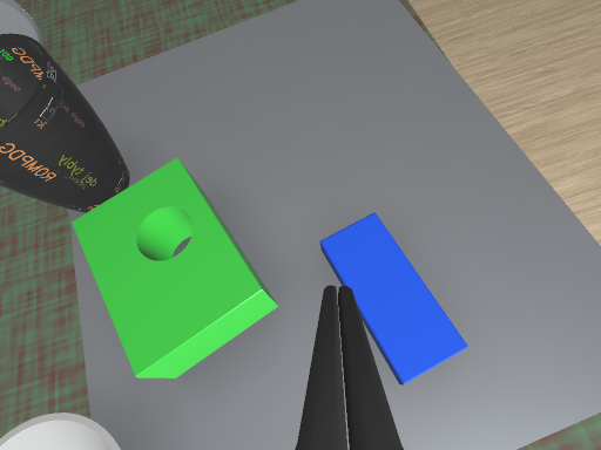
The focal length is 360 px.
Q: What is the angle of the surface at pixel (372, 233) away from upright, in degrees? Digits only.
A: 90
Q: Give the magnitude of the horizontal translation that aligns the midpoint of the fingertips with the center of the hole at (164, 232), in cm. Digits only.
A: 12.0
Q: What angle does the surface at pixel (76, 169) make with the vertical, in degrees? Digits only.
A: 8
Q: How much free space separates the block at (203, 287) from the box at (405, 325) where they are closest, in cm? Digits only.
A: 4.5
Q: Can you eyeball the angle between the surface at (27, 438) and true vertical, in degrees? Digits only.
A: 32
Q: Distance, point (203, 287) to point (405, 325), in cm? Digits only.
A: 11.9
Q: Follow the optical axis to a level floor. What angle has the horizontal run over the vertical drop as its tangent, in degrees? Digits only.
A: 25
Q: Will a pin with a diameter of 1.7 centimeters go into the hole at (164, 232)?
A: Yes
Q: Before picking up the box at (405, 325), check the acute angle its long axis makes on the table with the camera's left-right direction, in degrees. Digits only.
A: 63
